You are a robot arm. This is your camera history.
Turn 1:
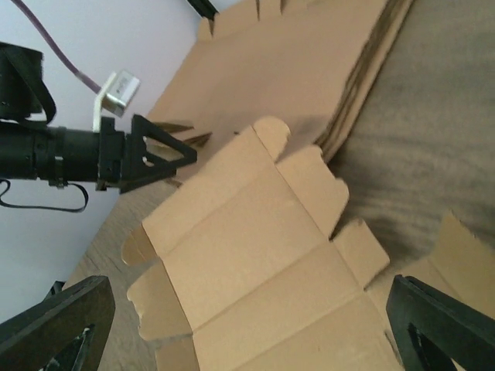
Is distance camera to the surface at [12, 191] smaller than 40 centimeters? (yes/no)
No
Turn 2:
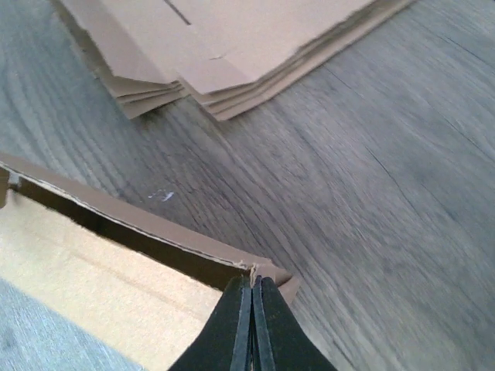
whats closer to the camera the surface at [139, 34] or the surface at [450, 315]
The surface at [450, 315]
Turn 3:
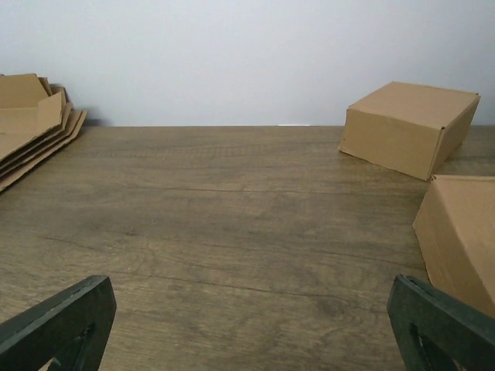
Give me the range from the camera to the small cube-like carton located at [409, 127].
Approx. 30.1 centimeters
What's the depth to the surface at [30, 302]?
Approx. 23.2 centimeters
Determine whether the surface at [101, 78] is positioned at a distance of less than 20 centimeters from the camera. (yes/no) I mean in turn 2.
No
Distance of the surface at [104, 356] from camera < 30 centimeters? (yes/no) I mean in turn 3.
Yes
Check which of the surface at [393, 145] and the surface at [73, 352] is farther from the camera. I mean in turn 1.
The surface at [393, 145]
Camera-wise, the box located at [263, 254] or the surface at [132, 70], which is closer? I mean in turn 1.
The box located at [263, 254]
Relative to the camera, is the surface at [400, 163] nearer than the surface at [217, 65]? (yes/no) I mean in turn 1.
Yes
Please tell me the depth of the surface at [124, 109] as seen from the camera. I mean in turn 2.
Approx. 29.4 centimeters
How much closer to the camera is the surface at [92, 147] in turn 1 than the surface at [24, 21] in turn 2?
6.2 centimeters
